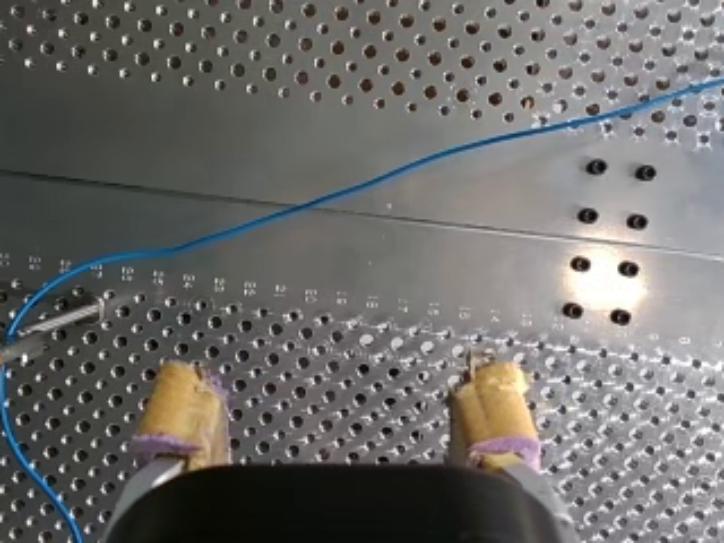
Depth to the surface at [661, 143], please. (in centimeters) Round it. About 43 cm
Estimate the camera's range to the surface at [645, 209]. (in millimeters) About 436 mm
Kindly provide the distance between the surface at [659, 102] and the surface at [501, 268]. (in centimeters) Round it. About 14 cm
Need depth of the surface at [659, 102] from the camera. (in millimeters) About 426 mm
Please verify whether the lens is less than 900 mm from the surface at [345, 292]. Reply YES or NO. YES
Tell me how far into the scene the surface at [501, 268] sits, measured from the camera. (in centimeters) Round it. About 44 cm
